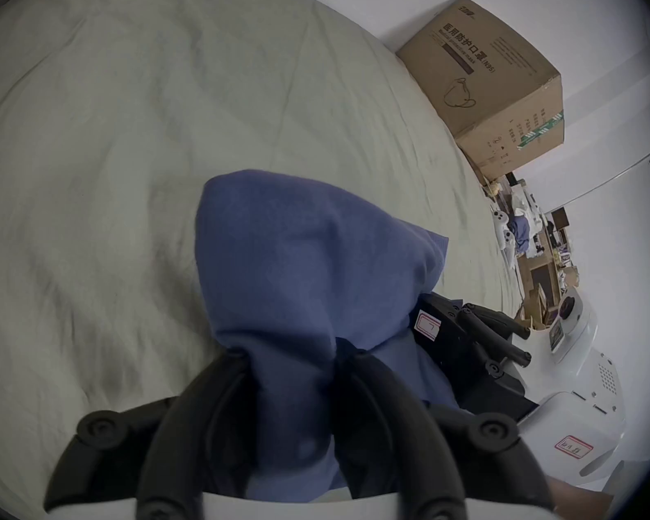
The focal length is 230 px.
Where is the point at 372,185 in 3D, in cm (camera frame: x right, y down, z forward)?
(4.9, -7.4, 22.2)

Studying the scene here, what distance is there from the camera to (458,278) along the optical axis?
299 mm

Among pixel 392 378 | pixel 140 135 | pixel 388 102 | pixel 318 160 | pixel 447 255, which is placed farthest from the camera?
pixel 388 102

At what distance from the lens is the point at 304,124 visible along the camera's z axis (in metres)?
0.187

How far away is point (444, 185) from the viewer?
376 mm

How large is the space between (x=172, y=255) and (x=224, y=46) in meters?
0.225

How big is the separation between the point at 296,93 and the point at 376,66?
1.286 ft

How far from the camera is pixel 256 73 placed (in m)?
0.169

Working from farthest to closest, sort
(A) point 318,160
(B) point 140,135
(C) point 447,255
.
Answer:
(C) point 447,255 > (A) point 318,160 > (B) point 140,135

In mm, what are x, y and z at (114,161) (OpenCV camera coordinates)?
(-116, -53, 85)

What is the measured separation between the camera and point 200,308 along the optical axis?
0.337 ft

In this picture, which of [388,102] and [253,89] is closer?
[253,89]

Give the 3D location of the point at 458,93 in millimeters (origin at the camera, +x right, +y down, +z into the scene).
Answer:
(508, -584, 614)

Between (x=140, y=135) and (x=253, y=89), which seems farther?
(x=253, y=89)

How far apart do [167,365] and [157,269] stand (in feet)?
0.154

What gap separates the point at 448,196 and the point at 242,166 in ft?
1.190

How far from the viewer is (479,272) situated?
37.4cm

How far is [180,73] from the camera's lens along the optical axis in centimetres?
12.0

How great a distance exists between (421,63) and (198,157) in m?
1.093

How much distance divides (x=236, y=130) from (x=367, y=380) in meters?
0.169

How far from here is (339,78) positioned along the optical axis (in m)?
0.264

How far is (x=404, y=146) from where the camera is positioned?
1.020 ft

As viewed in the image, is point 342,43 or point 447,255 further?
point 342,43
